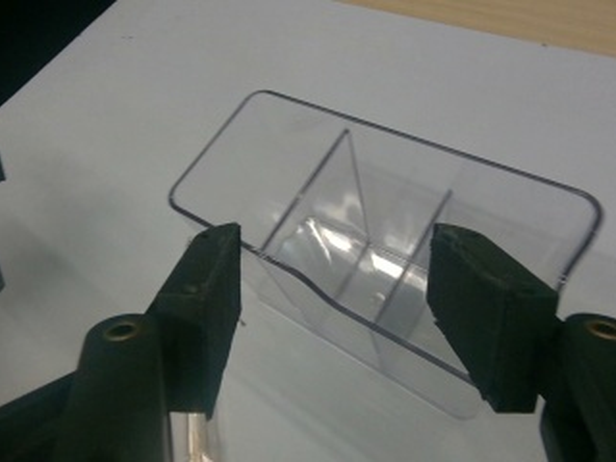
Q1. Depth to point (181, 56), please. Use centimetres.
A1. roughly 36 centimetres

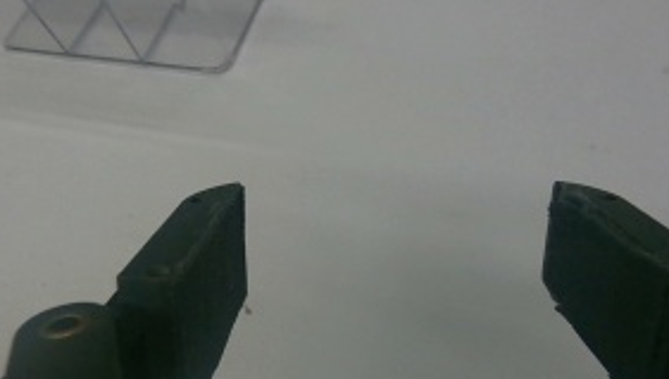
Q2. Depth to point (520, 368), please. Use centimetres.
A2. roughly 16 centimetres

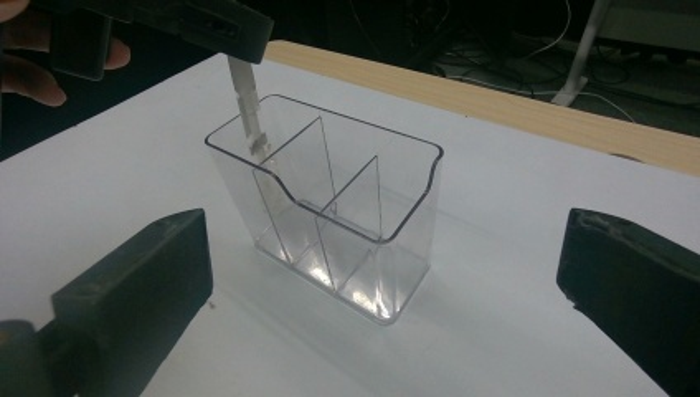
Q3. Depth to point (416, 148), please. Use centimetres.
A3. roughly 19 centimetres

